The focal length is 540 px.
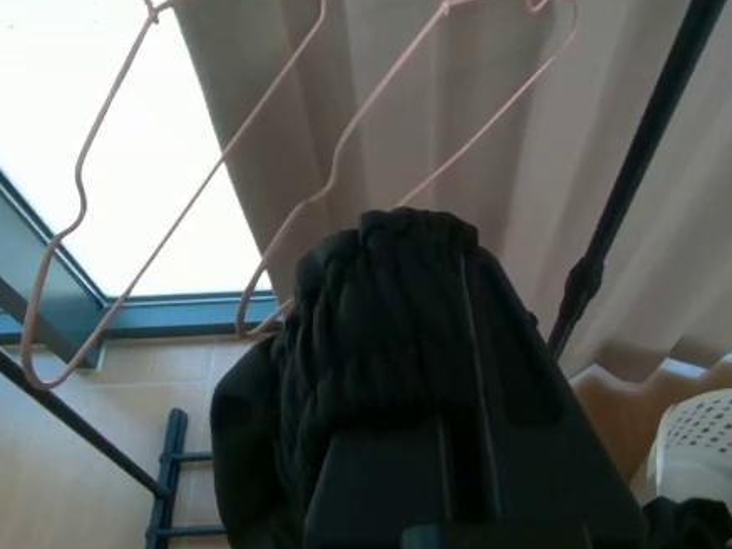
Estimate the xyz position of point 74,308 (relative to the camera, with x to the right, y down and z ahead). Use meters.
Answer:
(-0.741, 0.088, 1.424)

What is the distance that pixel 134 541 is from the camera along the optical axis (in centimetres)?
122.8

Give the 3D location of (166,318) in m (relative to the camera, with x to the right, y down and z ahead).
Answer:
(-0.533, 0.120, 1.491)

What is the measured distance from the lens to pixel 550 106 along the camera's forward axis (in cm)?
66.5

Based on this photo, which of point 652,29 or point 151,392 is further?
point 151,392

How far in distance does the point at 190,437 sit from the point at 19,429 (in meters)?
0.44

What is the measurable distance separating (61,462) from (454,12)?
4.434 ft

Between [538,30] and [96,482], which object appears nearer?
[538,30]

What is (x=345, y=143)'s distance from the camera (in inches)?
28.37

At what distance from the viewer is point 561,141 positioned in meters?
0.73

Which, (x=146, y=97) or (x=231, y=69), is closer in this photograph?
(x=231, y=69)

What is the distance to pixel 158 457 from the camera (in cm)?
133.1

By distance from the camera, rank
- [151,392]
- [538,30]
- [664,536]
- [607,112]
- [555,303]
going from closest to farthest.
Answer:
[538,30] → [607,112] → [664,536] → [555,303] → [151,392]

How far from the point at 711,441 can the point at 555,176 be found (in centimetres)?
78.6

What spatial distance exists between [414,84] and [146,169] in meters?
0.70

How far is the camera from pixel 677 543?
2.802 feet

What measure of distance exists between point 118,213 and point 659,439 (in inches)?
47.91

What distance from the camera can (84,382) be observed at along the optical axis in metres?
1.47

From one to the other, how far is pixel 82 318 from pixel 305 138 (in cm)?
101.8

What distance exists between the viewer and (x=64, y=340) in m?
1.38

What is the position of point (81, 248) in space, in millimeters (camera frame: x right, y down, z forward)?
(-698, -64, 1376)

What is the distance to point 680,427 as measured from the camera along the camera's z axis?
108.4 cm

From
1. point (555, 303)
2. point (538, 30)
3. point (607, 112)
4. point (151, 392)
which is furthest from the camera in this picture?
point (151, 392)
